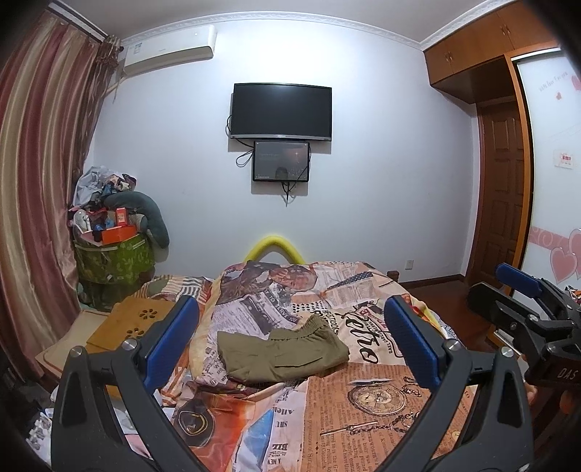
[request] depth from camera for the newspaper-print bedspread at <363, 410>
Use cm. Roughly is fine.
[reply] Maybe 31cm.
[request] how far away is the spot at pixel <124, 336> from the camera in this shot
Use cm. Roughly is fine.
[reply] 54cm, roughly.
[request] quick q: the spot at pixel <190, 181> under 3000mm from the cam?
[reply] yes
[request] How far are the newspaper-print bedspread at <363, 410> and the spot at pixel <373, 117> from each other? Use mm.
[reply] Around 1883mm, point to point.
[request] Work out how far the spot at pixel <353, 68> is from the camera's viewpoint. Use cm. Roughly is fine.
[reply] Around 145cm.
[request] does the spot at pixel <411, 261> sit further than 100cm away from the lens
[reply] yes
